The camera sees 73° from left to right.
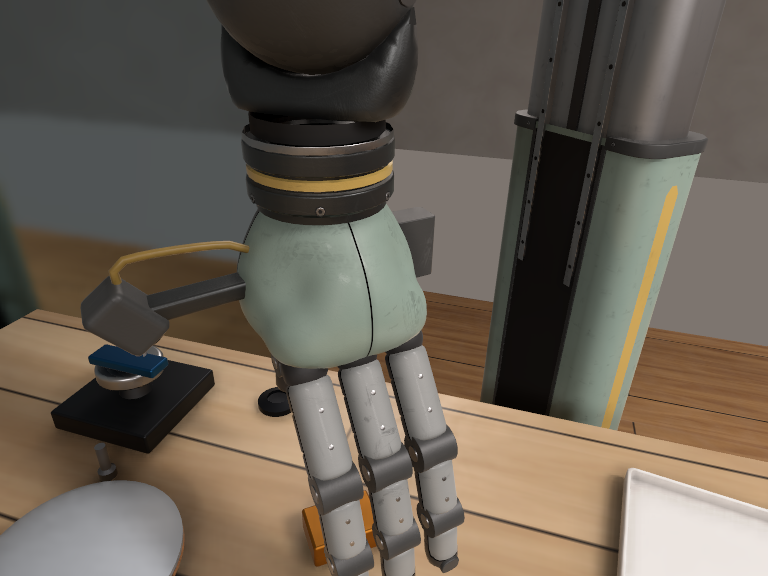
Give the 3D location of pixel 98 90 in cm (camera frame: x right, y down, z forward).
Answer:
(-37.2, -25.7, 68.1)

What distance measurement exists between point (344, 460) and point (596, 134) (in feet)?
1.74

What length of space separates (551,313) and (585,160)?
0.709 ft

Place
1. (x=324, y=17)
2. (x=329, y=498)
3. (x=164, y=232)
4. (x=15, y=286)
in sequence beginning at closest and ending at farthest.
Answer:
(x=324, y=17), (x=329, y=498), (x=15, y=286), (x=164, y=232)

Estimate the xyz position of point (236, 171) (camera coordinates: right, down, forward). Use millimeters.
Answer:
(-288, -227, 1021)

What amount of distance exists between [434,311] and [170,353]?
1.63m

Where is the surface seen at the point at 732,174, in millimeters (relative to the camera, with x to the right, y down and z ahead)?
(2614, -851, 3925)

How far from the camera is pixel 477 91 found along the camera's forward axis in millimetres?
4196

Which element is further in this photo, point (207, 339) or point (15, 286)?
point (207, 339)

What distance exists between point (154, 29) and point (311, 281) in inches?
29.09

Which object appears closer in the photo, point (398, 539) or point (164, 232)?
point (398, 539)

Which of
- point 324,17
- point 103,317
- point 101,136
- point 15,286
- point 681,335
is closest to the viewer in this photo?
point 324,17

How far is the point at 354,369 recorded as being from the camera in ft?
0.71

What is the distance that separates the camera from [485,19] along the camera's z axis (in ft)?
12.98

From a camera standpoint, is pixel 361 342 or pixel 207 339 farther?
pixel 207 339

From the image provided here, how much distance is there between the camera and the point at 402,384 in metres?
0.23

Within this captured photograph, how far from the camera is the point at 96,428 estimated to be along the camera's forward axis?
0.40 meters

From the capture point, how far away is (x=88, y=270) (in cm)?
71.2

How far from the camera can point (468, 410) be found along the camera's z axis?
17.80 inches

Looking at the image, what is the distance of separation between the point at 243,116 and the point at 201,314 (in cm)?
39.0

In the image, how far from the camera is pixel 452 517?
9.21 inches

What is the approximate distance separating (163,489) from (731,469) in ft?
1.39

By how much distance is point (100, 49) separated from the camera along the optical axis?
67.4 centimetres
